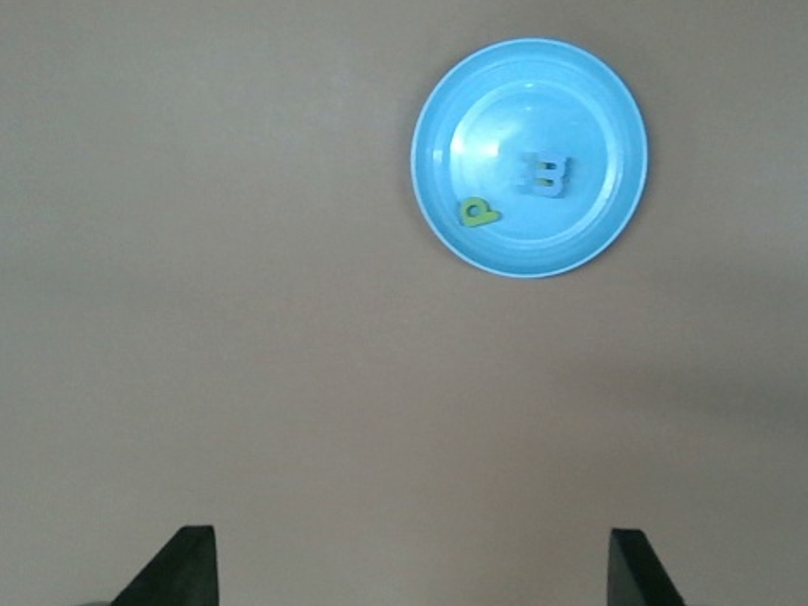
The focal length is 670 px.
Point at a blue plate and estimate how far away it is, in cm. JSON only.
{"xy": [593, 93], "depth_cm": 56.2}
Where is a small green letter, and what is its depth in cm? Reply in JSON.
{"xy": [480, 211], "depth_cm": 59.4}
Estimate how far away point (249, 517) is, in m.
0.693
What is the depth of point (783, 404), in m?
0.600
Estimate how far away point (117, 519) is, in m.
0.714
